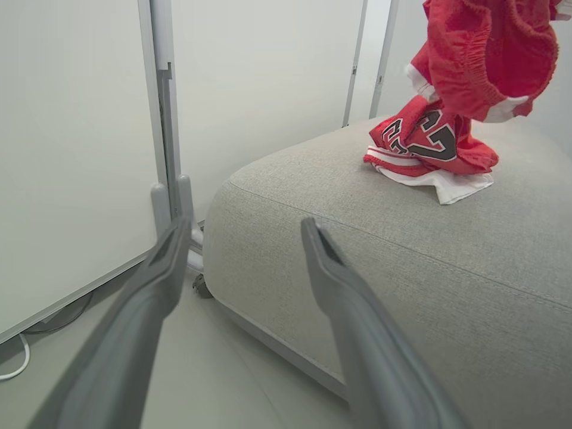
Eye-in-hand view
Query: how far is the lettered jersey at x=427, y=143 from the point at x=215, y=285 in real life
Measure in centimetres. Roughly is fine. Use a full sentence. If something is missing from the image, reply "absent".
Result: The segment joining the point at x=215, y=285 and the lettered jersey at x=427, y=143 has a length of 40 cm.
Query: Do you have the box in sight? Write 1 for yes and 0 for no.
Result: 0
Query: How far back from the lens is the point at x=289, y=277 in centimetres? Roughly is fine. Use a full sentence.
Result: The image puts the point at x=289, y=277 at a depth of 40 cm.
